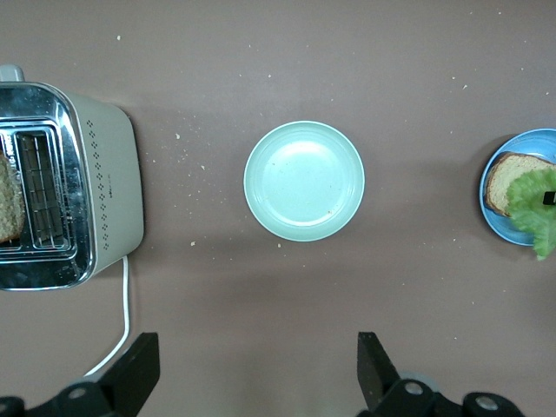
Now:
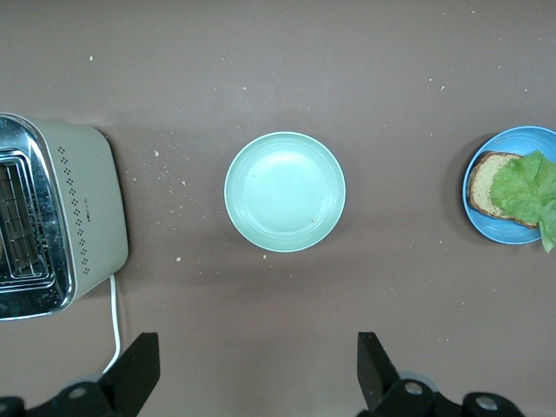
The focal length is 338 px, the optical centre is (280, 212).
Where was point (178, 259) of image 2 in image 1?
[192, 243]
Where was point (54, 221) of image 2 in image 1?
[79, 193]
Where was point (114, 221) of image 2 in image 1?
[132, 201]
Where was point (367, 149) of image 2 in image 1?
[387, 144]
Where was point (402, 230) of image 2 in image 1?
[417, 226]
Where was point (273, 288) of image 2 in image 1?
[285, 278]
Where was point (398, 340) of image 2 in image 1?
[406, 337]
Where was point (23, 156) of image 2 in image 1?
[53, 126]
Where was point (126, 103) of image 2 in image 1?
[150, 85]
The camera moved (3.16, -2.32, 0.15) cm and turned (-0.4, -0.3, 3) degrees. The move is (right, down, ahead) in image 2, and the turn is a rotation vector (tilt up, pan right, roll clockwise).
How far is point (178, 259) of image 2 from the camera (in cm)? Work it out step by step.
Same point in image 1: (192, 243)
Lens distortion: small
Without the rotation = (192, 243) rotated by (0.4, 0.3, -3) degrees = (196, 245)
Shift in x = 196 - 178 = 18 px
Pixels from centre = 196 - 280 = -84 px
Depth = (focal length * move right - pixels from centre * move ahead) / shift = (338 * 3.16 - (-84) * 0.15) / 18 = (1068.08 - (-12.6)) / 18 = 1080.68 / 18 = 60.0 cm
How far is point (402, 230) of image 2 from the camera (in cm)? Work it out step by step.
Same point in image 1: (417, 226)
Lens distortion: small
Without the rotation = (417, 226) rotated by (0.4, 0.3, -3) degrees = (420, 216)
Shift in x = 420 - 402 = 18 px
Pixels from centre = 420 - 280 = 140 px
Depth = (focal length * move right - pixels from centre * move ahead) / shift = (338 * 3.16 - 140 * 0.15) / 18 = (1068.08 - 21) / 18 = 1047.08 / 18 = 58.2 cm
